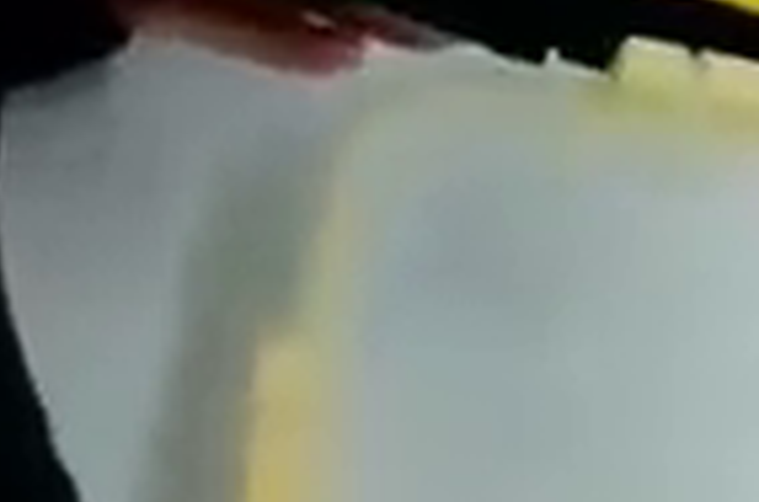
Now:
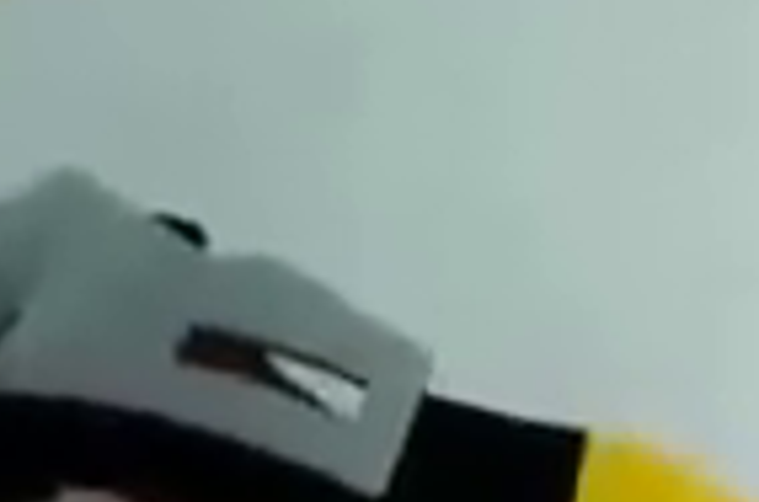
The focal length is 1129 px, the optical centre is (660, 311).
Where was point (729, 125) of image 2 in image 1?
out of view
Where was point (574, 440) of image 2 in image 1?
out of view
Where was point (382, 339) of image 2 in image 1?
out of view
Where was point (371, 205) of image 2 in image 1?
out of view
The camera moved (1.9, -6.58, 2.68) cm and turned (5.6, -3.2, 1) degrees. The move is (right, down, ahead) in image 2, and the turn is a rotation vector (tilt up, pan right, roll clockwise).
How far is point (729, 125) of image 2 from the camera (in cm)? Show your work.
Same point in image 1: out of view, so can't triangulate
Depth ≈ 24.9 cm
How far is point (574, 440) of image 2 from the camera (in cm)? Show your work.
Same point in image 1: out of view, so can't triangulate
Depth ≈ 13.7 cm
